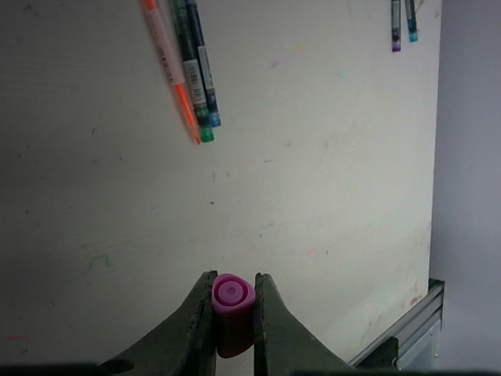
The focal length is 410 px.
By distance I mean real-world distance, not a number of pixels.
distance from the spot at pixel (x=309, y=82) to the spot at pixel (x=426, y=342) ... 21.3 in
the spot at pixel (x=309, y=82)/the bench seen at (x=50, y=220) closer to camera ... the bench seen at (x=50, y=220)
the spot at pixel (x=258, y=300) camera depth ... 4.5 in
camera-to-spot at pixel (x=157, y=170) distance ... 11.3 in
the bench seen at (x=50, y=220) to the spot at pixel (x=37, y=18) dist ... 4.3 in
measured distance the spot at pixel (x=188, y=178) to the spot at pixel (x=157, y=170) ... 1.1 in
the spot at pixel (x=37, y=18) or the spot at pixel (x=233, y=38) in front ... the spot at pixel (x=37, y=18)
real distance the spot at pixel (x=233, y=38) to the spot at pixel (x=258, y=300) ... 10.2 in
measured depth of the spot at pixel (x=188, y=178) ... 12.1 in
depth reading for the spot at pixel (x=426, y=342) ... 27.4 in
